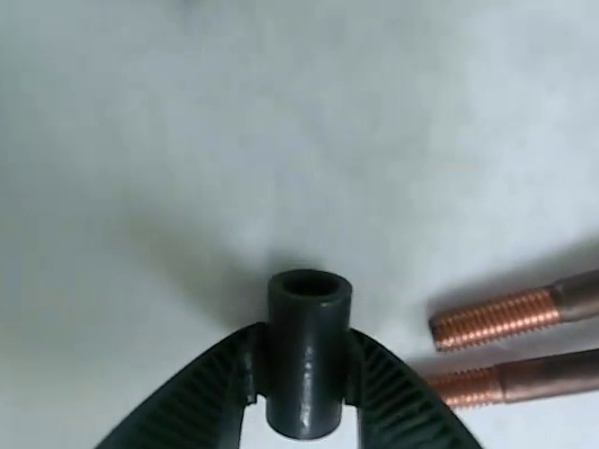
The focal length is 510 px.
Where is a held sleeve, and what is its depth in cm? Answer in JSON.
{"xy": [307, 368], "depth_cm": 12.4}
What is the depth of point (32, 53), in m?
0.114
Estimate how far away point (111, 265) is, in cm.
13.4
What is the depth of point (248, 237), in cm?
13.0
